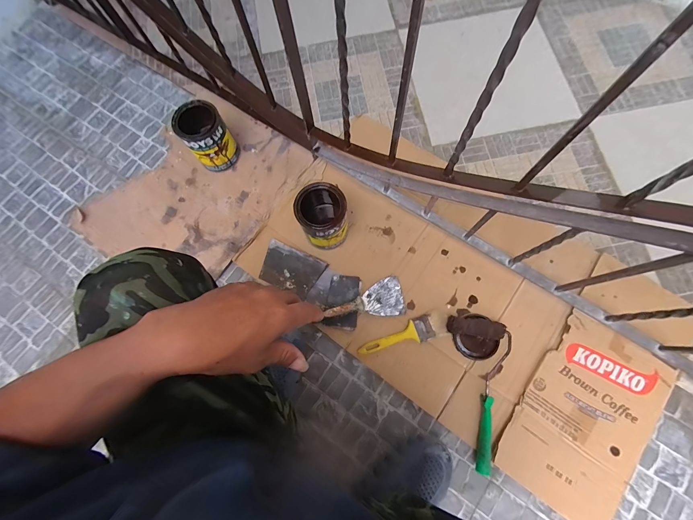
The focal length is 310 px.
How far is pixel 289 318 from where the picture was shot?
0.931ft

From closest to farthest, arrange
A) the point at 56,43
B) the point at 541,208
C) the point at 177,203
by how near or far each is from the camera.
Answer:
the point at 541,208
the point at 177,203
the point at 56,43

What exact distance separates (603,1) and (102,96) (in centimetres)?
160.1

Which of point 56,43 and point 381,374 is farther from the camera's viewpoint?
point 56,43

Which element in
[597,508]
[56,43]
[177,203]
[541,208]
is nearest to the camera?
[541,208]

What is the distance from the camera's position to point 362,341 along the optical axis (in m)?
0.671

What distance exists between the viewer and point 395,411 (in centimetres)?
64.0

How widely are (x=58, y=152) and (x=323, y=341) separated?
0.939 m

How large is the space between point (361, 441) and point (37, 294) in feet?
2.818

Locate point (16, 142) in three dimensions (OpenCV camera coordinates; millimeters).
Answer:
(-970, -345, 900)

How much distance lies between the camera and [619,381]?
2.053ft

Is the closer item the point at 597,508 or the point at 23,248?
the point at 597,508

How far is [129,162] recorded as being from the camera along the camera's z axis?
84.8 cm

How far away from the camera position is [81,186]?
0.842 meters

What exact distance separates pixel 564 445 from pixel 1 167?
5.146ft

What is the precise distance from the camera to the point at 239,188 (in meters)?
0.799

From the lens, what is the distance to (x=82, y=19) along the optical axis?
1098 millimetres

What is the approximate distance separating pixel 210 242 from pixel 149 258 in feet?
1.582

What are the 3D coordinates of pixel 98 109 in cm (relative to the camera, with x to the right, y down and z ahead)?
(-75.1, -45.7, 92.7)

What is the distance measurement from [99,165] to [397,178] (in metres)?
0.830

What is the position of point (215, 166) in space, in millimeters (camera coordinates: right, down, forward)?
(-338, -242, 791)

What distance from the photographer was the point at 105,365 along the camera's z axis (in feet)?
0.771
